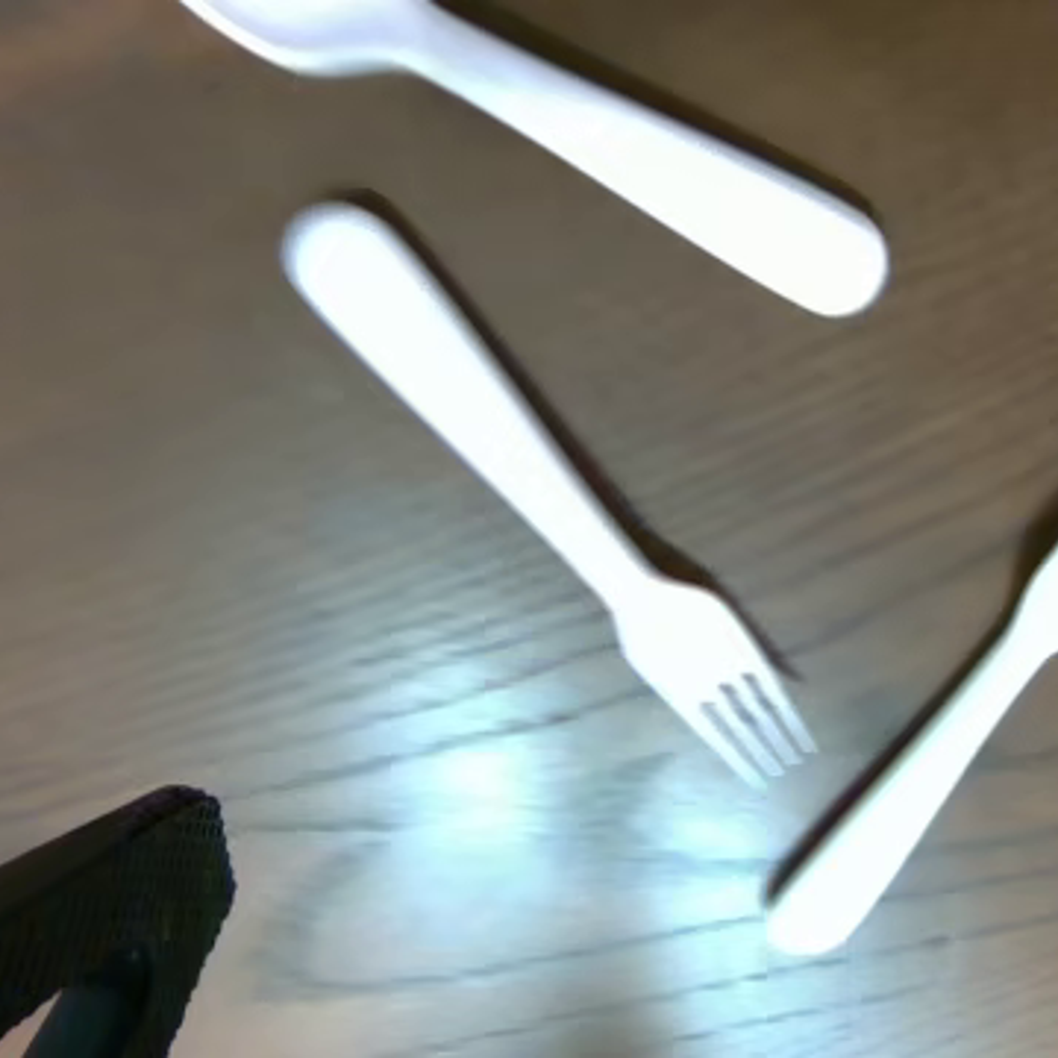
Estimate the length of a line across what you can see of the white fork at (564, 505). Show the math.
True size ~ 17.0 cm
Opposite edges: (303, 211), (793, 763)
Apparent size = sqrt((793 - 303)**2 + (763 - 211)**2) = 738 px
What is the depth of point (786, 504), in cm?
22.0
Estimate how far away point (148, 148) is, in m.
0.19
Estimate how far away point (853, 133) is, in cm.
19.7
